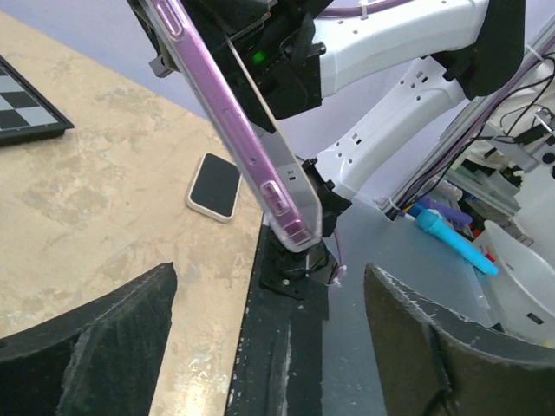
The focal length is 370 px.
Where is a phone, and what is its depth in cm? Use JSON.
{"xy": [215, 184], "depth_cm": 62.0}
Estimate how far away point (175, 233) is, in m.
0.51
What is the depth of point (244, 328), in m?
0.46
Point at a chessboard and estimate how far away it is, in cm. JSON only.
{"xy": [14, 117], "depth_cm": 47.8}
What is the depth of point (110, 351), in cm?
9.2
